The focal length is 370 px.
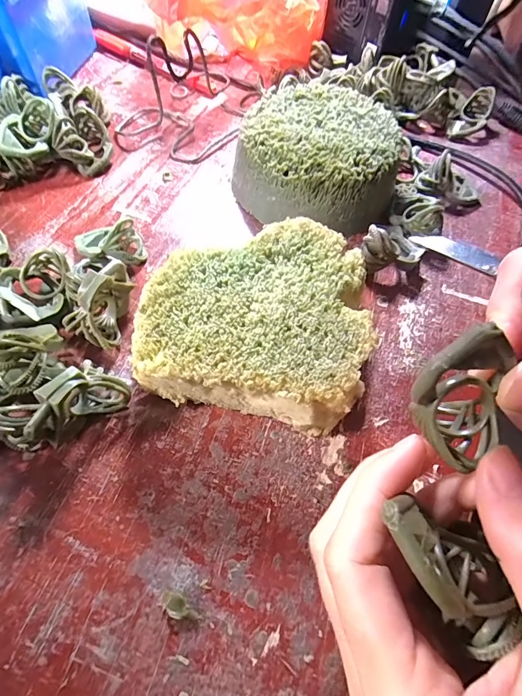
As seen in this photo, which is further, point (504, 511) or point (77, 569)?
point (77, 569)

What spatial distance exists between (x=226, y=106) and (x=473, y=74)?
0.219 m

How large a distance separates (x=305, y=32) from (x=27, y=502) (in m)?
0.394

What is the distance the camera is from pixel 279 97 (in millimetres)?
249

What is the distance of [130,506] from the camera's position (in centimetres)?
16.1

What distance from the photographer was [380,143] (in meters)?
0.225

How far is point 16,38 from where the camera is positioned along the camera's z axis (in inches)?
10.25

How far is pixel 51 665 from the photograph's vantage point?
0.134 m

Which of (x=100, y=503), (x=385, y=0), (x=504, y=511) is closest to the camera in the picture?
(x=504, y=511)

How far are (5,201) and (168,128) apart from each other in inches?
5.28

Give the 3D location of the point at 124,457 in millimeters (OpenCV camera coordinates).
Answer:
(-63, 50, 171)

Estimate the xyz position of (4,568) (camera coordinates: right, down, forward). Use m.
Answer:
(-0.102, 0.088, 0.148)

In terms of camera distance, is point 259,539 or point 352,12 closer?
point 259,539

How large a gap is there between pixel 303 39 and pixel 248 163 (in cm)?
18.1

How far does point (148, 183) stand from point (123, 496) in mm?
209

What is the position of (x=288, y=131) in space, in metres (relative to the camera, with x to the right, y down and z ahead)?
(0.017, -0.131, 0.225)

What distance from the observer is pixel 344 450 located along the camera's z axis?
17.8 cm

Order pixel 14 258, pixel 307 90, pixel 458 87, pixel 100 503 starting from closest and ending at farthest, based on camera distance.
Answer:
pixel 100 503
pixel 14 258
pixel 307 90
pixel 458 87

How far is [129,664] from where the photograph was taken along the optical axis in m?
0.136

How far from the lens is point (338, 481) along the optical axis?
0.559ft

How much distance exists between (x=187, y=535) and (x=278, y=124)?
0.773 feet

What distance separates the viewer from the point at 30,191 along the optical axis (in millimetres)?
254

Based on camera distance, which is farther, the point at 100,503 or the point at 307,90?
the point at 307,90
